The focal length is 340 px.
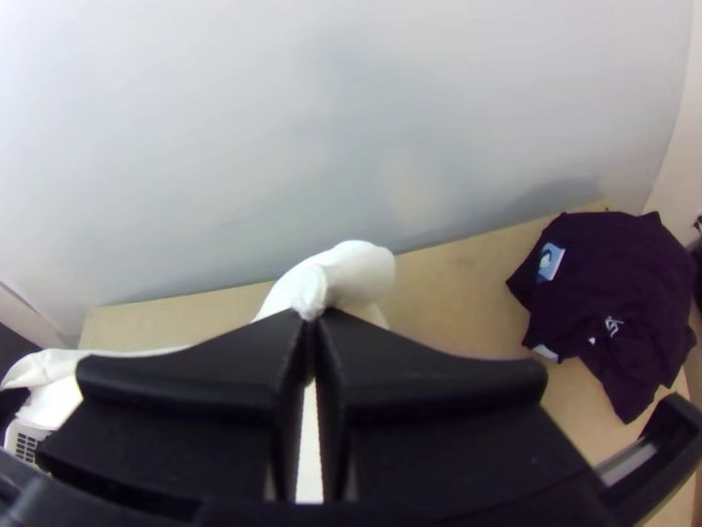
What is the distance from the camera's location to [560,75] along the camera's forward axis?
346mm

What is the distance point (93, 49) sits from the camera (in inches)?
9.59

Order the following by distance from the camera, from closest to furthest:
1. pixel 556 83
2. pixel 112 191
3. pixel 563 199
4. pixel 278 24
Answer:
pixel 278 24, pixel 556 83, pixel 112 191, pixel 563 199

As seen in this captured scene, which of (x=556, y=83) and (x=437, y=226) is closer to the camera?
(x=556, y=83)

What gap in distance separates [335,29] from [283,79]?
8.5cm

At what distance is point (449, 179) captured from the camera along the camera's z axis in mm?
485

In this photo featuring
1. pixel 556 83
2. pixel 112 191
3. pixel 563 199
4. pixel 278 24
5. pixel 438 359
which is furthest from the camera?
pixel 563 199

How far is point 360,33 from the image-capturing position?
0.297 metres

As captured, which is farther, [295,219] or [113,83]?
[295,219]

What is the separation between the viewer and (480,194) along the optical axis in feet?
1.699

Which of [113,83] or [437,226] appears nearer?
[113,83]

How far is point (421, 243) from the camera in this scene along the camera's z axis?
599mm

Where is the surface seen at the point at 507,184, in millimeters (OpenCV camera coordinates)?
(265, -123, 508)

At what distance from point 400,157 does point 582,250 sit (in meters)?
0.278

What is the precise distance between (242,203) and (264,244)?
0.099m

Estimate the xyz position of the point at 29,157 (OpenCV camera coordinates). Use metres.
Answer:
(-0.519, -0.155, 0.333)

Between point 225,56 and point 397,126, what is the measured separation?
9.03 inches

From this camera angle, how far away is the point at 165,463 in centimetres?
3.0

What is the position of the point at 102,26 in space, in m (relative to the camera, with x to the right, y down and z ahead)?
(-0.275, -0.261, 0.226)

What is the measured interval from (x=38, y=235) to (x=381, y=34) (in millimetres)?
745

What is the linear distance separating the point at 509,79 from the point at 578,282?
26.5cm

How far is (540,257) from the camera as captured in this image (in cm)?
40.1

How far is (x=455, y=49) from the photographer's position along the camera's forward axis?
31.9cm
